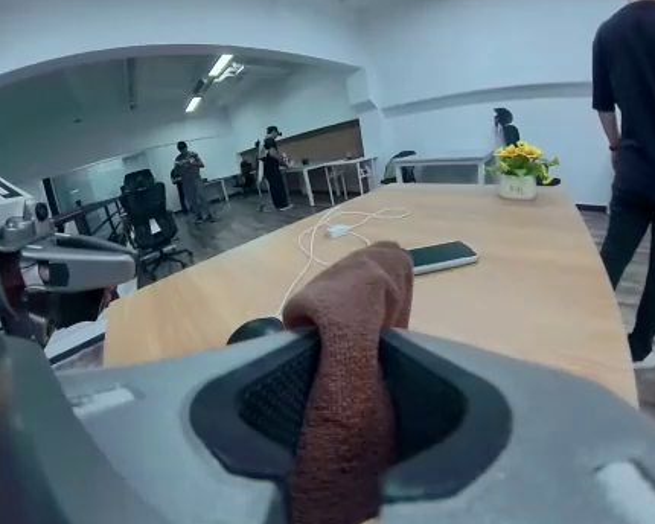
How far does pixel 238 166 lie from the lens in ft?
20.653

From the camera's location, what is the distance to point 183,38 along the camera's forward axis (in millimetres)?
1230

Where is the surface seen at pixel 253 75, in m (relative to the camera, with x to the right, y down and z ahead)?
(-1.652, -3.722, 3.711)

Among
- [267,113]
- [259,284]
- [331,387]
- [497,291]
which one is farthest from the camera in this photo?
[267,113]

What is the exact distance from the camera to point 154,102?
4.343 meters

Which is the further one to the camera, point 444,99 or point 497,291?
point 444,99

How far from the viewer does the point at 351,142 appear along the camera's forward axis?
3.497 metres

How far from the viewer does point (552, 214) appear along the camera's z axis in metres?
0.412

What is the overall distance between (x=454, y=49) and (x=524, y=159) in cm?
267.9

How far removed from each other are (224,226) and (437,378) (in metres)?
4.388

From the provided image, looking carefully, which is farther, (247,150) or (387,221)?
(247,150)

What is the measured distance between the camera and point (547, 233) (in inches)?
13.85

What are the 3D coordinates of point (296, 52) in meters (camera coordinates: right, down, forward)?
(-0.413, -2.232, 1.873)

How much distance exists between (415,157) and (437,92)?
1059 mm

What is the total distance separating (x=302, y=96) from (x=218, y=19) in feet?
8.861

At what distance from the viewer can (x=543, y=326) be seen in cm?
20.2

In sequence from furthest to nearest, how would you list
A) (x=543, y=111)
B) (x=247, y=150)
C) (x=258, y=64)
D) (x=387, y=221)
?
(x=247, y=150), (x=258, y=64), (x=543, y=111), (x=387, y=221)

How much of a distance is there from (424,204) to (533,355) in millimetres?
593

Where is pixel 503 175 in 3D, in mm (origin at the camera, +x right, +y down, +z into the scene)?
(549, -250, 561)

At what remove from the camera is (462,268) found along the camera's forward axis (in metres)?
0.343

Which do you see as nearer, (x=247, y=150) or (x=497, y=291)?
(x=497, y=291)

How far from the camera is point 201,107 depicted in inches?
201.83

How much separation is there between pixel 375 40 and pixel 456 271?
3.674 metres
